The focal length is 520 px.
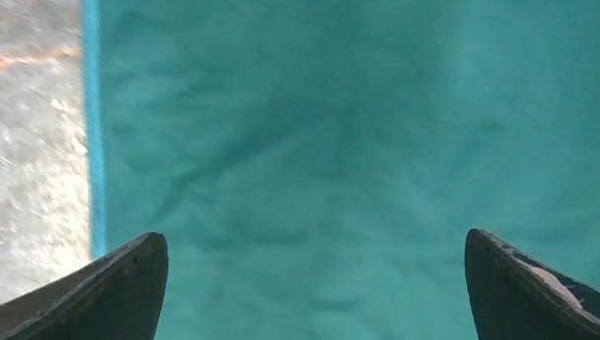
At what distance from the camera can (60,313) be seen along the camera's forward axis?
0.089 metres

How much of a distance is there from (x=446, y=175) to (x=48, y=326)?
0.282 metres

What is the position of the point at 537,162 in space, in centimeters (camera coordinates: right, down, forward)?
(16.1, -0.5, 34.5)

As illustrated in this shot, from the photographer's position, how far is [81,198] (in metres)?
0.283

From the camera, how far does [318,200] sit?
1.032 feet

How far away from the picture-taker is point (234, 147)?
0.974 feet

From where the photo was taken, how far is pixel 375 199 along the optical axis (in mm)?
323

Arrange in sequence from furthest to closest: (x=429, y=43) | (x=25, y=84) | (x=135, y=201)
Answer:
(x=429, y=43) > (x=135, y=201) > (x=25, y=84)

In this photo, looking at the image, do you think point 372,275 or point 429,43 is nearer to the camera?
point 429,43

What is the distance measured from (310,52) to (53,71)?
13.5cm

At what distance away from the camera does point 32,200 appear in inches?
10.94

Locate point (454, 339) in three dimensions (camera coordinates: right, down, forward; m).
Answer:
(0.109, 0.119, 0.358)

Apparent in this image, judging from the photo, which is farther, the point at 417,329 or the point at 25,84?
the point at 417,329

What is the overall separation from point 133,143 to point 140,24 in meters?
0.062

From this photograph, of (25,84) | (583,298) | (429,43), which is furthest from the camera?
(429,43)

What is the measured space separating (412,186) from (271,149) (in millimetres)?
94

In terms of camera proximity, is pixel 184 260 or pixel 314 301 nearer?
pixel 184 260

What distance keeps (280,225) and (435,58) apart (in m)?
0.139

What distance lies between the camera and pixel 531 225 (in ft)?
1.161

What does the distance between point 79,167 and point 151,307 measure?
0.169 meters

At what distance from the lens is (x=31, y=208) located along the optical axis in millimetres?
279

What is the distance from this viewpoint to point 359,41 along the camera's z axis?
0.301 metres

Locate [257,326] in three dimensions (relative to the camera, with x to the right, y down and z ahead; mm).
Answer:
(-26, 97, 322)
